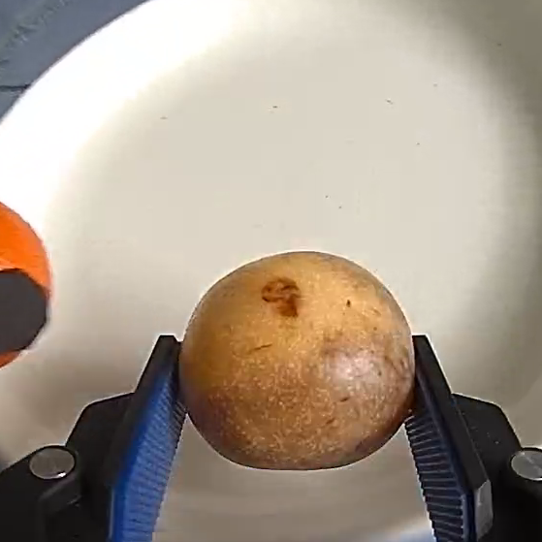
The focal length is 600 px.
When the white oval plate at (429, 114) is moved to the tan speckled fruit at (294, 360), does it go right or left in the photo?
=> Left.
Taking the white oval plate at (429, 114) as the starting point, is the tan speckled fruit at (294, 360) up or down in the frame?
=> Down.
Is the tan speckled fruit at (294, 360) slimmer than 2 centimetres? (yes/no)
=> No.
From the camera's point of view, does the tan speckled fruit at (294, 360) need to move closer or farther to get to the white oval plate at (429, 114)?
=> Farther.
